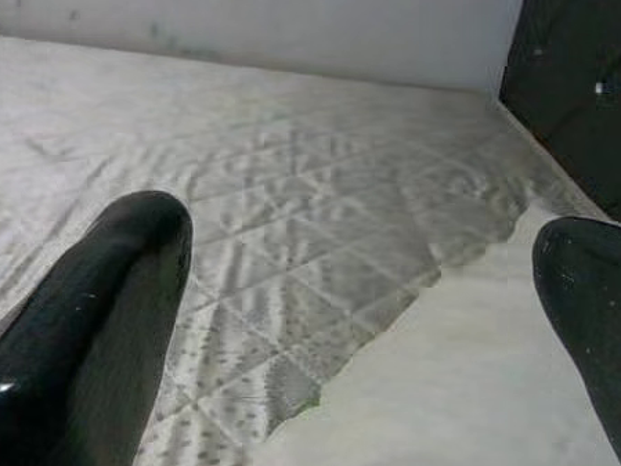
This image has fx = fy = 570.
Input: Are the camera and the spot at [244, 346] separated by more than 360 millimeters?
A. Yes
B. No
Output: A. Yes
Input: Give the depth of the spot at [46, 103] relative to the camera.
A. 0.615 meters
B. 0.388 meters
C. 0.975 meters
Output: C. 0.975 meters
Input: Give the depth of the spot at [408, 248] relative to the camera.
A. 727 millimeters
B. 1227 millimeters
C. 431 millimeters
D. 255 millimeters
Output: A. 727 millimeters
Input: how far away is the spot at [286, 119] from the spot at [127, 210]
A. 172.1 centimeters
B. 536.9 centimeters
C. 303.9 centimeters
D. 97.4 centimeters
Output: D. 97.4 centimeters
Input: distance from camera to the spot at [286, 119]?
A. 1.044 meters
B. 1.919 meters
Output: A. 1.044 meters
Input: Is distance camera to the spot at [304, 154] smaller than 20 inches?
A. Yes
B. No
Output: B. No
